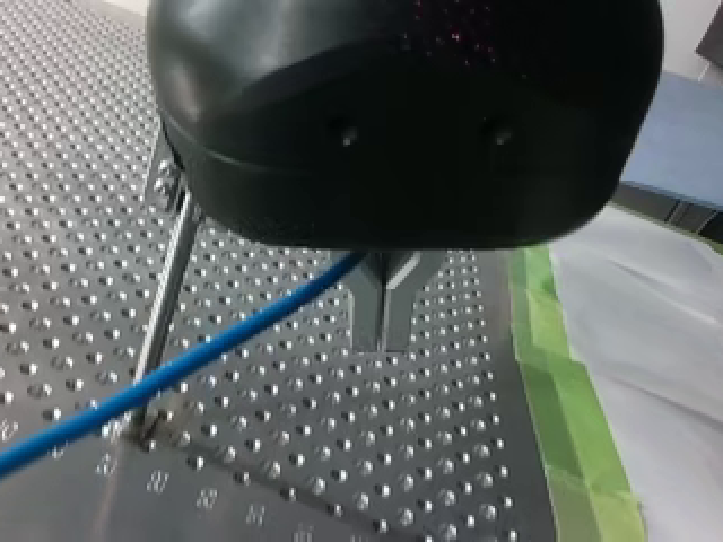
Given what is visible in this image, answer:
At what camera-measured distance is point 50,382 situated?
28.1 centimetres

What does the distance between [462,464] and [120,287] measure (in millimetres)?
195

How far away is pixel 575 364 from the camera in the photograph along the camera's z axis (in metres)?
0.46

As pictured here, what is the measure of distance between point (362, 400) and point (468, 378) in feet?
0.28

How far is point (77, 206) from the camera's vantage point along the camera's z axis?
0.41 metres

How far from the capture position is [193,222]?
0.23 metres

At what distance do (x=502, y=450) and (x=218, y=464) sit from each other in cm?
15.2

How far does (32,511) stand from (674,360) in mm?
472

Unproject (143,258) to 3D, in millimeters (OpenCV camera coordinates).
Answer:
(-124, -7, 385)

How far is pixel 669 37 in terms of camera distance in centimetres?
140.5

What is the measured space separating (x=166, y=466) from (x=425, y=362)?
17.5cm

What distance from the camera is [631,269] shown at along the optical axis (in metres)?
0.69

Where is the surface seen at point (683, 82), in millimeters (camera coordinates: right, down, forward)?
(569, -333, 1258)

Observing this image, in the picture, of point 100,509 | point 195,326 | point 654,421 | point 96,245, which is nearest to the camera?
point 100,509

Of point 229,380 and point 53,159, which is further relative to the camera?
point 53,159

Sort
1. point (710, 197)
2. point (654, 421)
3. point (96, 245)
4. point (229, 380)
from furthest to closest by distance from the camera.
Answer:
point (710, 197), point (654, 421), point (96, 245), point (229, 380)

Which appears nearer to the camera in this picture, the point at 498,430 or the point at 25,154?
the point at 498,430

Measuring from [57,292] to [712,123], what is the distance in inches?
42.90

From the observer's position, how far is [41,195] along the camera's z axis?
0.40 meters

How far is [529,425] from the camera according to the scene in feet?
1.25

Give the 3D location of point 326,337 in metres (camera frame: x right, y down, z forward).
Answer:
(-0.020, 0.038, 0.385)

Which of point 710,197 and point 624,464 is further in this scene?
point 710,197

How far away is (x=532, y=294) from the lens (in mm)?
532
